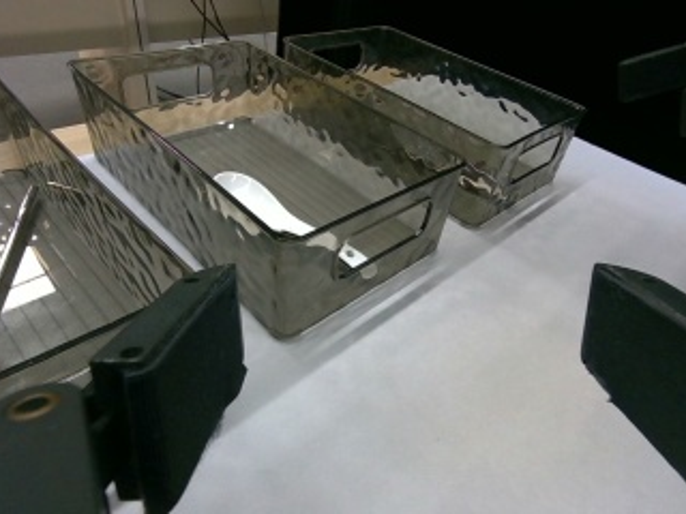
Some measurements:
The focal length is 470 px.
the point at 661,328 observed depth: 70 millimeters.
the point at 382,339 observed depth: 281 millimeters.
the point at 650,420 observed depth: 74 millimeters.
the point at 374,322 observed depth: 291 millimeters.
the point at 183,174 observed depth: 275 millimeters.
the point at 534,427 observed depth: 243 millimeters.
